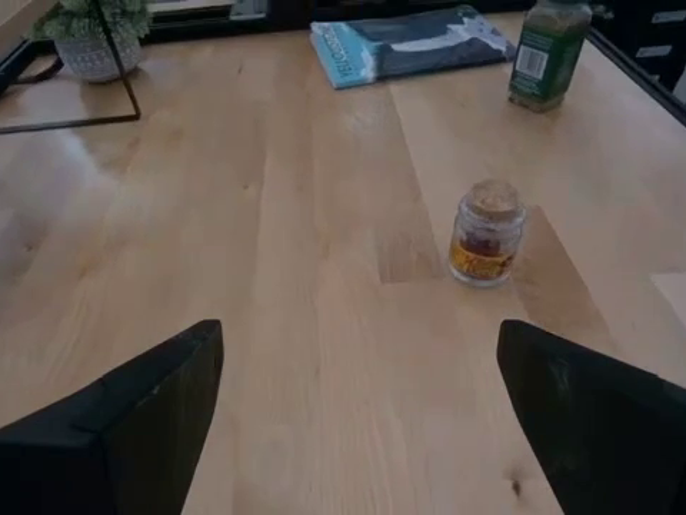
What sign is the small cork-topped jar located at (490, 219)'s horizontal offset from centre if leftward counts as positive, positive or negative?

Negative.

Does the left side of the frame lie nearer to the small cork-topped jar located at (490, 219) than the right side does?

No.

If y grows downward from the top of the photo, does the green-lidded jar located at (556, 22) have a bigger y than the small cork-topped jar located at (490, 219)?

No.

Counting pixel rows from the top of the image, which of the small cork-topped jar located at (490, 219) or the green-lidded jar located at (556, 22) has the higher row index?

The small cork-topped jar.

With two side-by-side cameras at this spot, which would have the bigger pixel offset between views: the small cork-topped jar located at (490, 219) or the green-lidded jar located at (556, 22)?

The small cork-topped jar.

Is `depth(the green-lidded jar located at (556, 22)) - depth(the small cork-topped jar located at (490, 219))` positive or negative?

Positive.

